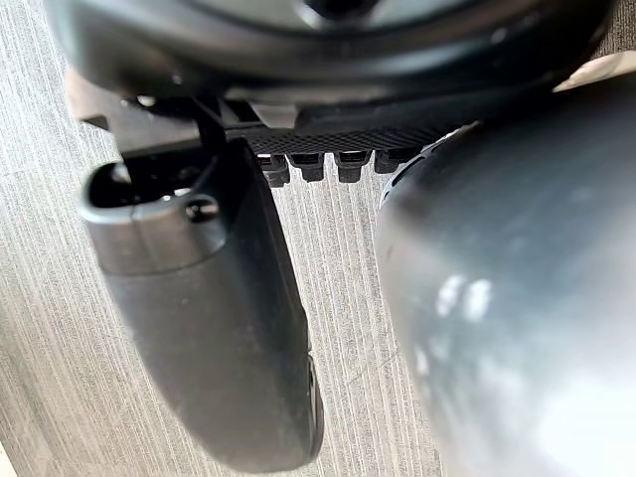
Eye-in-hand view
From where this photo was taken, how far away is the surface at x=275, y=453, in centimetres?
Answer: 7.1cm
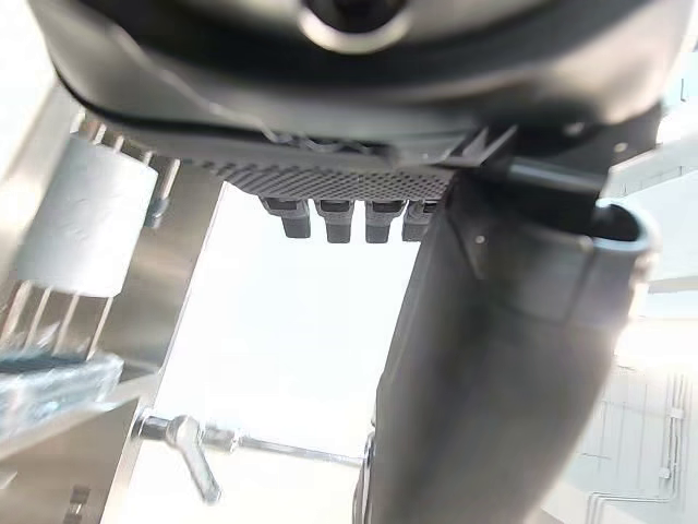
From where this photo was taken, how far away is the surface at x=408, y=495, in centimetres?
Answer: 6.4cm
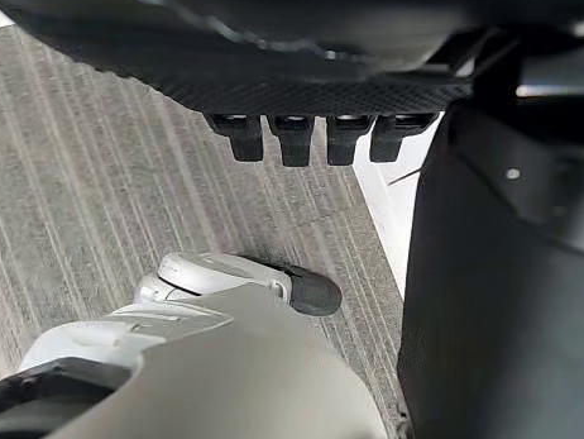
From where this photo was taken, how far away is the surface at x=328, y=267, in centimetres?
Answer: 62.3cm
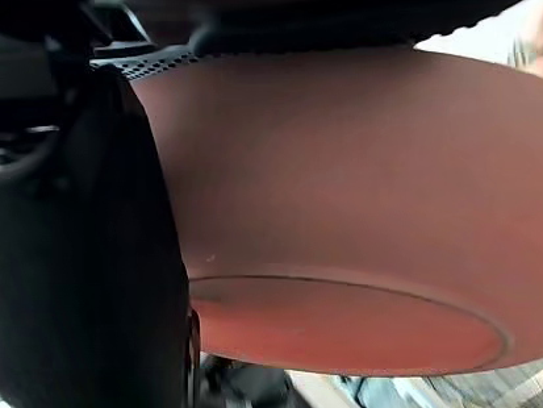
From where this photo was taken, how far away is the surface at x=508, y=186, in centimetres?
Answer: 7.7cm
